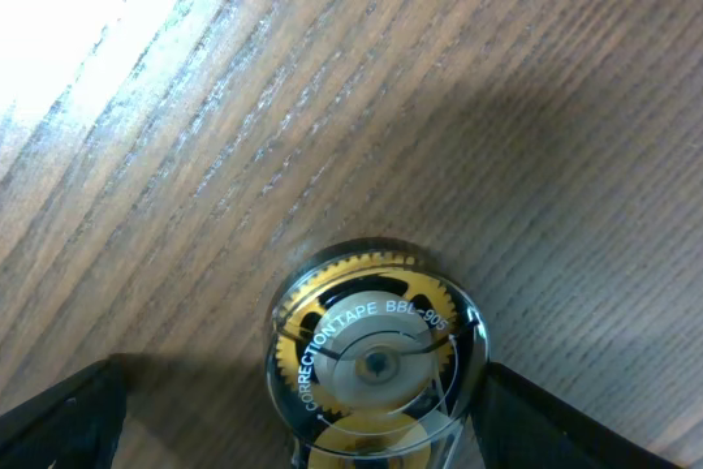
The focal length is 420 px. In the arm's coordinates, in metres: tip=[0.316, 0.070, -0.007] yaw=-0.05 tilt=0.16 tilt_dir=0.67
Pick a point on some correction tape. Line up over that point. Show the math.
Correction tape: pixel (378, 352)
Where the gripper would land: (291, 384)
Error right in the image ≈ 0.018 m
Error up in the image ≈ 0.010 m
Image right, in the arm's axes = (cos(yaw), sin(yaw)) = (cos(-0.05), sin(-0.05)) = (0.999, -0.050)
Image up, in the arm's axes = (-sin(yaw), cos(yaw)) = (0.050, 0.999)
Move = error right × image right + error up × image up = 0.018 × (0.999, -0.050) + 0.010 × (0.050, 0.999) = (0.018, 0.009) m
Target = tip + move = (0.316, 0.070) + (0.018, 0.009) = (0.334, 0.079) m
Length of the move = √(0.018² + 0.009²) = 0.02012 m
Already lined up (within 0.02 m)? 0.02012 ≥ 0.02, so no
